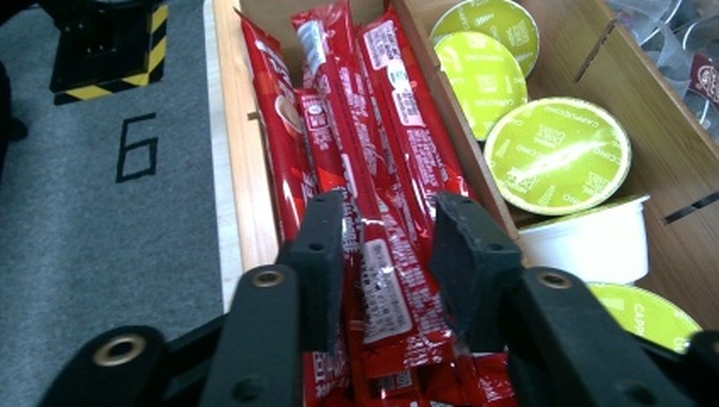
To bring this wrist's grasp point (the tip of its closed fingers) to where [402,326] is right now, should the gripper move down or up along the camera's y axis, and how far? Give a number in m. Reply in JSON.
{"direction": "down", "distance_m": 0.024}

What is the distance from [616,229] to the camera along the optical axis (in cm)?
12.7

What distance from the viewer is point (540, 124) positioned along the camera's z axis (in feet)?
0.509

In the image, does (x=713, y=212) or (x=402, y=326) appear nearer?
(x=402, y=326)

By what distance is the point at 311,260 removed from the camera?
7.1 centimetres

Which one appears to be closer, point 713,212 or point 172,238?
point 713,212

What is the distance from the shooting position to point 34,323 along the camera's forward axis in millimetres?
830

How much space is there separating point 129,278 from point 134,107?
514mm

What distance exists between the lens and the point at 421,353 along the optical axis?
0.091 metres

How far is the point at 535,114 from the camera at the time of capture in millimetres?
158

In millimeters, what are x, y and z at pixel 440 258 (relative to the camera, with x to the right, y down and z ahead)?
(20, 13, 90)

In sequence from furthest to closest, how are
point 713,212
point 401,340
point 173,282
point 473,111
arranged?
1. point 173,282
2. point 473,111
3. point 713,212
4. point 401,340

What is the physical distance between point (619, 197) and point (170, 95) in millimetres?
1170

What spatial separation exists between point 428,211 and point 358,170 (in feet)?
0.085

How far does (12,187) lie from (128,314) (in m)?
0.549

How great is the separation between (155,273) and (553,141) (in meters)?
0.912

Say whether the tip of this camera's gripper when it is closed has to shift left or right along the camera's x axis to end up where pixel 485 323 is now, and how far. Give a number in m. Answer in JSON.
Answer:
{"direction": "right", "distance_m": 0.017}

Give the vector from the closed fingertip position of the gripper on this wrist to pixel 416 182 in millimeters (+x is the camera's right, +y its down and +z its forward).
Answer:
(9, -15, 8)

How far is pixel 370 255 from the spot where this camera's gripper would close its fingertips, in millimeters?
17

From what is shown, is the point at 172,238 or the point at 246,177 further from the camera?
the point at 172,238

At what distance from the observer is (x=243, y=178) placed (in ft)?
0.409

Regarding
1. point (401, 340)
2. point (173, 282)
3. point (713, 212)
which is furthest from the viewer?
point (173, 282)

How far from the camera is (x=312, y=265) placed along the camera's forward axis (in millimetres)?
71

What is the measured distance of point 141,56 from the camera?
1.133m

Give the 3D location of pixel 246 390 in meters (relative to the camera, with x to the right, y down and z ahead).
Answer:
(-0.014, 0.024, 0.046)

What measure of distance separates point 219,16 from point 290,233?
10.6cm

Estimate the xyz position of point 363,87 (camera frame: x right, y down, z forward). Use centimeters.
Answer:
(0.2, -4.4, 13.9)
